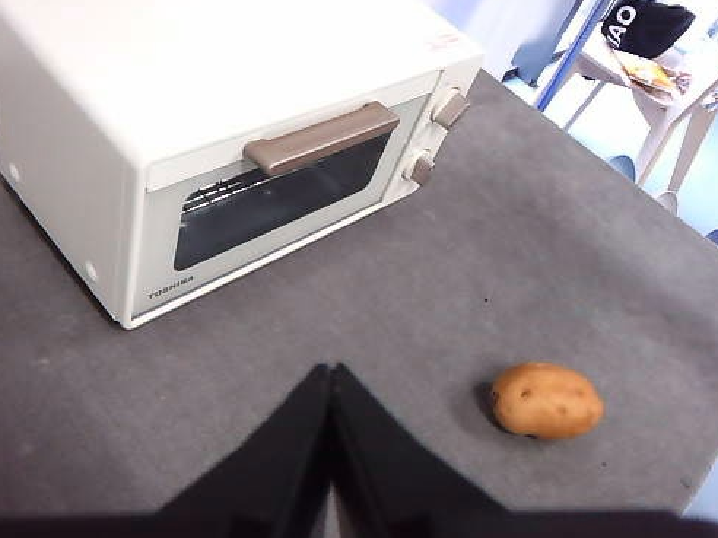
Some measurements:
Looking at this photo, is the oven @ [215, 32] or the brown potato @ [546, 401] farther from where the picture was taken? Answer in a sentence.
It's the brown potato.
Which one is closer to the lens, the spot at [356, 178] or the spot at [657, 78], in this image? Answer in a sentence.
The spot at [356, 178] is nearer the lens.
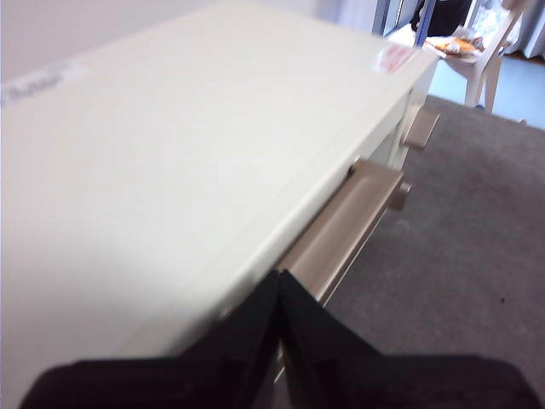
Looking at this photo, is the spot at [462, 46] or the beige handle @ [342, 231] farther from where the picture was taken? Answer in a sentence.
It's the spot at [462, 46].
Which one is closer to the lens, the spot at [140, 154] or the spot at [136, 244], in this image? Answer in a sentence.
The spot at [136, 244] is nearer the lens.
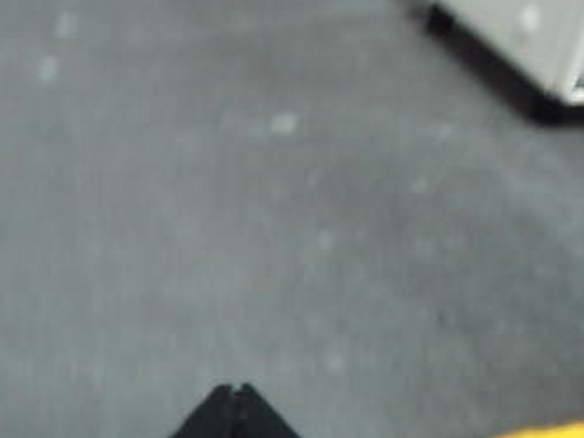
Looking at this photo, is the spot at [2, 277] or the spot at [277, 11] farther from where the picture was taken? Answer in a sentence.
It's the spot at [277, 11].
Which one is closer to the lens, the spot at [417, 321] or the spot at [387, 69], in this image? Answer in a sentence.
The spot at [417, 321] is nearer the lens.
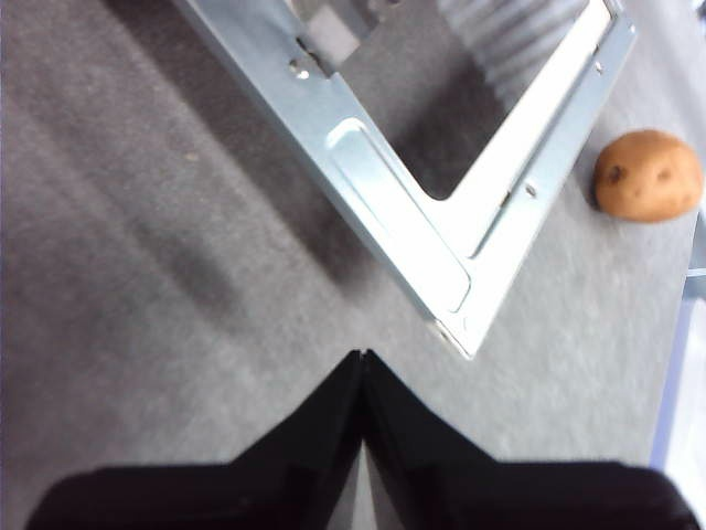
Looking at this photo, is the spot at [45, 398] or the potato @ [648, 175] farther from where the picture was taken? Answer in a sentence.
It's the potato @ [648, 175].
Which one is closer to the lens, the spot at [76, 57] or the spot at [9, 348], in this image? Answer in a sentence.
The spot at [9, 348] is nearer the lens.
